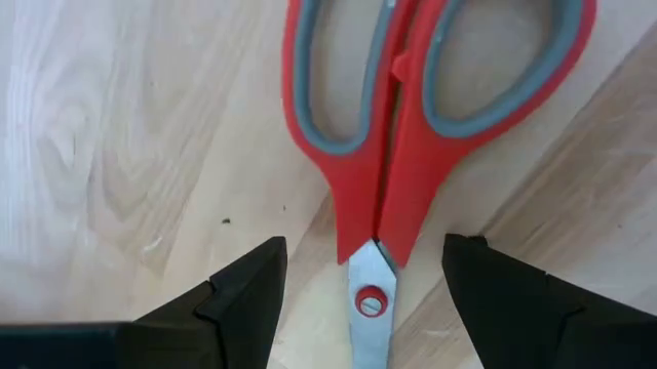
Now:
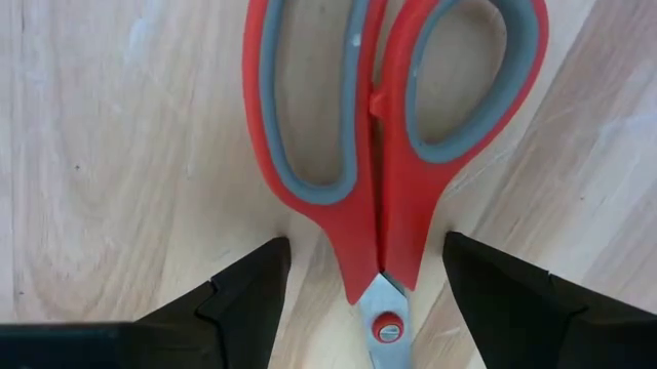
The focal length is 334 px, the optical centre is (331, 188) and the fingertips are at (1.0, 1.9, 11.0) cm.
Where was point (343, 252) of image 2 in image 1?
[342, 208]
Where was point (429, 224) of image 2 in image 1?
[431, 202]
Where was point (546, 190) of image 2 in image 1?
[577, 204]
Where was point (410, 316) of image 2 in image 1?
[396, 296]
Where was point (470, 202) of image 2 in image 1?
[483, 198]
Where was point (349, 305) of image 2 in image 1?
[338, 265]
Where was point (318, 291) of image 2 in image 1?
[316, 247]
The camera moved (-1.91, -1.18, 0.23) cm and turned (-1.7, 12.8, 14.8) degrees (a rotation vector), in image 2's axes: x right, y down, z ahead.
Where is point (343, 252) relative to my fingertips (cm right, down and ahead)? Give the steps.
In image 1: (342, 208)
Lens distortion: small
With the camera's turn undone = (342, 208) rotated by (1.7, -12.8, -14.8) degrees = (271, 205)
Parallax in x = 271 - 343 = -72 px
Pixels from centre = 271 - 331 = -60 px
Depth = (focal length * move right - pixels from centre * move ahead) / parallax = (334 * (-1.91) - (-60) * 0.23) / (-72) = (-637.94 - (-13.8)) / (-72) = -624.14 / (-72) = 8.7 cm
Right of the camera = (x - centre x) * depth / focal length = (343 - 331) * 8.7 / 334 = 0.3 cm
Down from the camera = (y - centre y) * depth / focal length = (252 - 188) * 8.7 / 334 = 1.7 cm
From the fingertips = (right, down, depth) - fingertips = (0.3, 1.7, 8.7) - (1.0, 1.9, 11.0) = (-0.7, -0.2, -2.3) cm
Would the fingertips close on that exact spot? yes
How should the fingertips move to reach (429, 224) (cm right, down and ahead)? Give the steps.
In image 1: (431, 202)
Lens distortion: small
With the camera's turn undone = (431, 202) rotated by (1.7, -12.8, -14.8) degrees = (353, 176)
Parallax in x = 353 - 429 = -76 px
Pixels from centre = 353 - 331 = 22 px
Depth = (focal length * move right - pixels from centre * move ahead) / parallax = (334 * (-1.91) - 22 * 0.23) / (-76) = (-637.94 - 5.06) / (-76) = -643 / (-76) = 8.5 cm
Right of the camera = (x - centre x) * depth / focal length = (429 - 331) * 8.5 / 334 = 2.5 cm
Down from the camera = (y - centre y) * depth / focal length = (224 - 188) * 8.5 / 334 = 0.9 cm
From the fingertips = (right, down, depth) - fingertips = (2.5, 0.9, 8.5) - (1.0, 1.9, 11.0) = (1.5, -1.0, -2.5) cm
Would the fingertips close on that exact spot? maybe
